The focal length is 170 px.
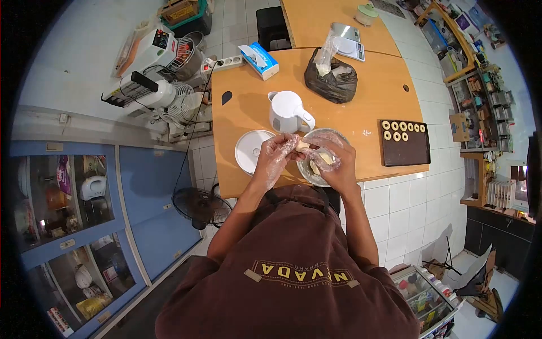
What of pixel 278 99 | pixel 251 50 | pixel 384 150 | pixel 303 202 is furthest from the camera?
pixel 384 150

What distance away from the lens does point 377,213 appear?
1.474 m

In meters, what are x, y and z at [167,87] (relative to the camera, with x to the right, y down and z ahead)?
(-0.666, -0.550, 0.829)

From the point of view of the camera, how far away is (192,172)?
4.892ft

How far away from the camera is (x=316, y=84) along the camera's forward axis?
2.314ft

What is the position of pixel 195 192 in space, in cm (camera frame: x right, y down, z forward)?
(-60.9, 12.6, 123.1)

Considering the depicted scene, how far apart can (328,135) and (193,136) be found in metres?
1.510

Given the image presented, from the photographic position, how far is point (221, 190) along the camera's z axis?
31.84 inches

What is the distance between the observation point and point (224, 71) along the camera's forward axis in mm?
743

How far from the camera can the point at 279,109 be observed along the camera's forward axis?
1.837 feet

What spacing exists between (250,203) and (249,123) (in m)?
0.521

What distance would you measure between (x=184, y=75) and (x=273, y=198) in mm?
1347

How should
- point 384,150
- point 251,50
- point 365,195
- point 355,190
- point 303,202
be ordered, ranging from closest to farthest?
point 355,190 < point 303,202 < point 251,50 < point 384,150 < point 365,195

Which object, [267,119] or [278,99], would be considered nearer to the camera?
[278,99]

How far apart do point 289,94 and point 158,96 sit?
83.8 cm

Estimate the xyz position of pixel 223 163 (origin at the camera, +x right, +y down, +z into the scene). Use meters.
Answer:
(-0.240, -0.059, 0.794)

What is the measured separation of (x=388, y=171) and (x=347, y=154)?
633 millimetres

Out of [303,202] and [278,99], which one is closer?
[303,202]

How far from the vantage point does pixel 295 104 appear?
21.87 inches

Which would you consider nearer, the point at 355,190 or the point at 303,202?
the point at 355,190

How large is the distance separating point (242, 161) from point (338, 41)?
2.503 ft

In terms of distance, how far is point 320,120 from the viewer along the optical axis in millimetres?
760

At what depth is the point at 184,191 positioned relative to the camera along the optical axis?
1197mm
